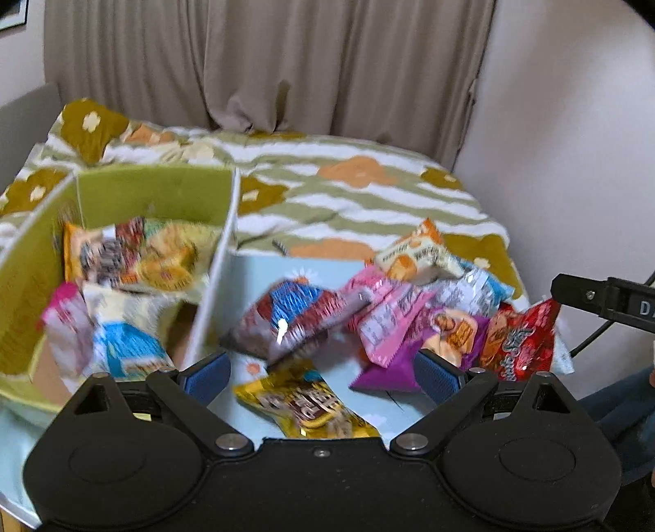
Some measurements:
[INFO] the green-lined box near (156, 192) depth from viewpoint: 13.8 inches
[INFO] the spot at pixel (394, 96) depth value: 47.6 inches
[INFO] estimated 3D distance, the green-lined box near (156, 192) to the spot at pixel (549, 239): 43.5 inches
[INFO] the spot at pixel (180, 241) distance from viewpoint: 12.4 inches
